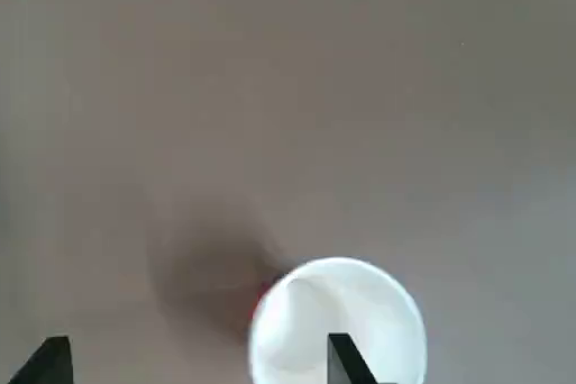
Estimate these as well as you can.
distance from camera to the red cup at (x=299, y=325) in metres? Answer: about 0.255 m
How far to the left or right of where the gripper is pointing is the red cup at (x=299, y=325) in metres? Answer: right 0.051 m
